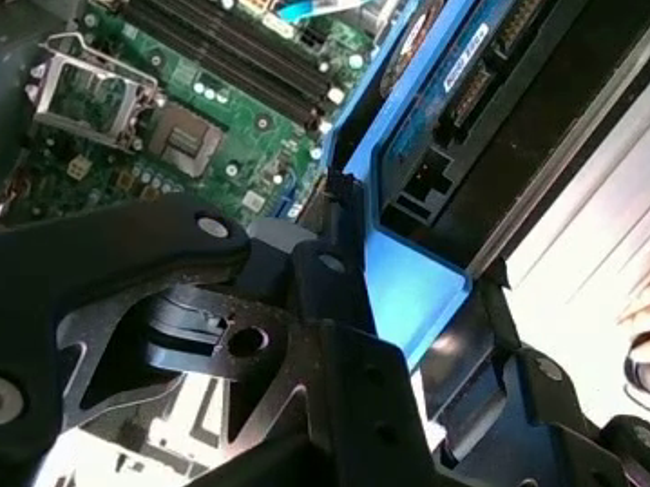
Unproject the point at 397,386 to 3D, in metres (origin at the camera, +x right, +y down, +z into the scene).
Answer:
(0.009, 0.018, 0.090)

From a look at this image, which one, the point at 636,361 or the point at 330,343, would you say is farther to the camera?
the point at 636,361

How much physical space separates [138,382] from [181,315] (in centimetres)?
1.1

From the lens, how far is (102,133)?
47.6 centimetres

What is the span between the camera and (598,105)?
0.14 metres

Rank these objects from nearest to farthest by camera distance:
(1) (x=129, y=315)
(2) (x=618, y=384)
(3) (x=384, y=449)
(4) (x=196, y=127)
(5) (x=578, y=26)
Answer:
1. (3) (x=384, y=449)
2. (1) (x=129, y=315)
3. (5) (x=578, y=26)
4. (4) (x=196, y=127)
5. (2) (x=618, y=384)

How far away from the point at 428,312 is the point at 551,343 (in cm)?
41.9

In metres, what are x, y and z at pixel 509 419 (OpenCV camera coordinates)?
(0.030, 0.028, 0.113)

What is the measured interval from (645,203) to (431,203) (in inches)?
15.18

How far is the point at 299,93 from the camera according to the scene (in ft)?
1.49

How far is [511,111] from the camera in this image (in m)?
0.14

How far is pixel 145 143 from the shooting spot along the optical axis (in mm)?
482

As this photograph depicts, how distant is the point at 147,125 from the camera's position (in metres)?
0.48

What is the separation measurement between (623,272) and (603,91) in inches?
15.98

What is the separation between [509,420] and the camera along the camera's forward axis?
112 mm

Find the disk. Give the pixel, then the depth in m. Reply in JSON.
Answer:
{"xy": [506, 51], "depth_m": 0.140}

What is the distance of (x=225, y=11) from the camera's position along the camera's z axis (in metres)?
0.44

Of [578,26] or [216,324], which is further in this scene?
[578,26]
